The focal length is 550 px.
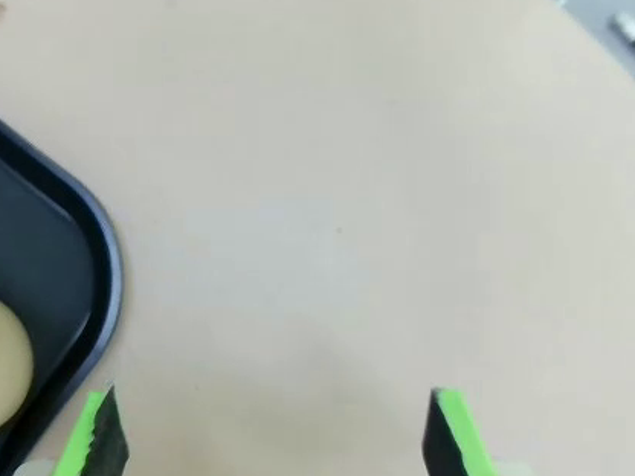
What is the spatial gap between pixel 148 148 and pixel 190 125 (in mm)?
23

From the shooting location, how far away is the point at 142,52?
25.7cm

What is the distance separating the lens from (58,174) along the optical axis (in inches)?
8.81

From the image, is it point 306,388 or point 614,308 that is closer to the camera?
point 306,388

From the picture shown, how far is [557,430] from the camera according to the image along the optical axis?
0.27 m

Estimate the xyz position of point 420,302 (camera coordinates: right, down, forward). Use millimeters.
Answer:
(51, 31, 267)

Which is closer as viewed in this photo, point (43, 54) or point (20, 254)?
point (20, 254)

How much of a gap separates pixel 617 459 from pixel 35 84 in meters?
0.38

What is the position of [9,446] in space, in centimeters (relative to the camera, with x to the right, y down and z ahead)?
(-13.5, 9.3, 20.7)

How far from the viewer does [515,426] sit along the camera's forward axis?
0.881 feet

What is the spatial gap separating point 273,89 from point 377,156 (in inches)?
2.43

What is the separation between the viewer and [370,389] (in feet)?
0.83

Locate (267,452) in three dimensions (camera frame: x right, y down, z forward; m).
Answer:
(-0.021, 0.098, 0.239)

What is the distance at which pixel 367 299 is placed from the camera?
261 millimetres

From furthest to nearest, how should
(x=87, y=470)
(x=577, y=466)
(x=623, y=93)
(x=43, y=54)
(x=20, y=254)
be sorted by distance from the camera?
1. (x=623, y=93)
2. (x=577, y=466)
3. (x=43, y=54)
4. (x=20, y=254)
5. (x=87, y=470)

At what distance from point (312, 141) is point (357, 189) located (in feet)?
0.11

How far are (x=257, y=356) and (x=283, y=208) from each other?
7.0cm

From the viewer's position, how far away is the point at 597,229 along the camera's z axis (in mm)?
300

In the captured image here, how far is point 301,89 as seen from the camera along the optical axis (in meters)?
0.27

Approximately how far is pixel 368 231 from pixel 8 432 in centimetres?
19.4

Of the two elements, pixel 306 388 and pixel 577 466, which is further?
pixel 577 466

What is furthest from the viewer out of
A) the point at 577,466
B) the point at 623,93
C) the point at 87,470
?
the point at 623,93

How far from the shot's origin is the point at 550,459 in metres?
0.27
